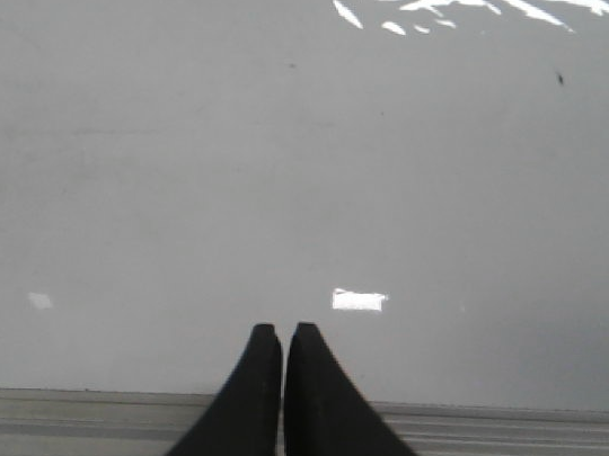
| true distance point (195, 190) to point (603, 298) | 11.6 centimetres |
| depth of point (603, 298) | 15.6 centimetres |
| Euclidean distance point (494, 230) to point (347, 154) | 4.6 centimetres |
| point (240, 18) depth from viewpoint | 16.0 centimetres |
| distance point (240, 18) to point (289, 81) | 2.3 centimetres |
